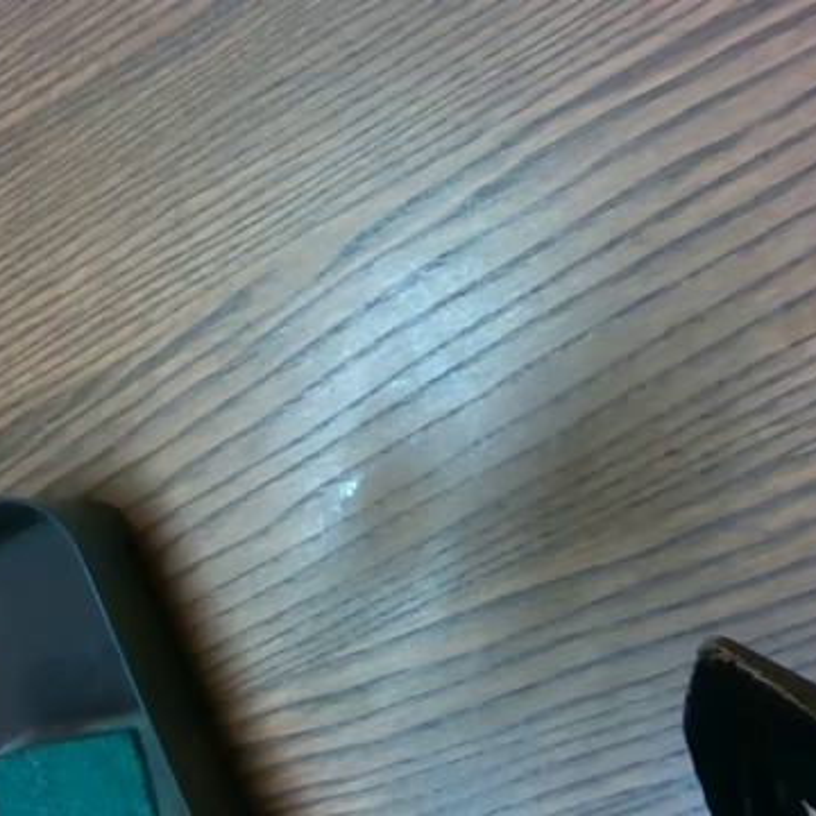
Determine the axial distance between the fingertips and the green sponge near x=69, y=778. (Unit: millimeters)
Approximately 99 millimeters.
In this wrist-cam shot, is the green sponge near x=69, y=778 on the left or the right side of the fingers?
Left, that's it.
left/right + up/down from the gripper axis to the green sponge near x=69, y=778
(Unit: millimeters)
Go 89 millimeters left and 145 millimeters down.
